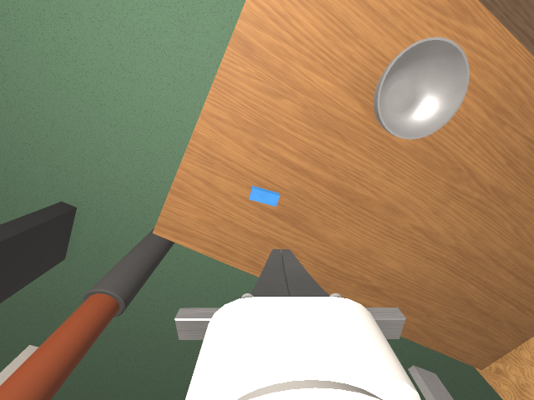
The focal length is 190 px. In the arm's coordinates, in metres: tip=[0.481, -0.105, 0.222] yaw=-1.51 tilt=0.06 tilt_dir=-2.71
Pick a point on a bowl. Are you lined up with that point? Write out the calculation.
Bowl: pixel (421, 88)
Spot straight below the gripper: (268, 172)
Error right in the image ≈ 0.243 m
Error up in the image ≈ 0.136 m
Image right, in the arm's axes = (cos(yaw), sin(yaw)) = (cos(-1.51), sin(-1.51)) = (0.061, -0.998)
Image up, in the arm's axes = (-sin(yaw), cos(yaw)) = (0.998, 0.061)
Move = error right × image right + error up × image up = 0.243 × (0.061, -0.998) + 0.136 × (0.998, 0.061) = (0.151, -0.234) m
New position = tip + move = (0.481, -0.105) + (0.151, -0.234) = (0.632, -0.339) m
Distance to move = √(0.151² + (-0.234)²) = 0.278 m
Lined up (within 0.02 m)? 0.278 ≥ 0.02, so no
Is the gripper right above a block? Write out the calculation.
Block: pixel (264, 196)
Spot straight below the gripper: (268, 172)
Error right in the image ≈ -0.009 m
Error up in the image ≈ -0.042 m
Image right, in the arm's axes = (cos(yaw), sin(yaw)) = (cos(-1.51), sin(-1.51)) = (0.061, -0.998)
Image up, in the arm's axes = (-sin(yaw), cos(yaw)) = (0.998, 0.061)
Move = error right × image right + error up × image up = -0.009 × (0.061, -0.998) + (-0.042) × (0.998, 0.061) = (-0.042, 0.006) m
New position = tip + move = (0.481, -0.105) + (-0.042, 0.006) = (0.439, -0.099) m
Distance to move = √((-0.042)² + 0.006²) = 0.042 m
Lined up (within 0.02 m)? 0.042 ≥ 0.02, so no
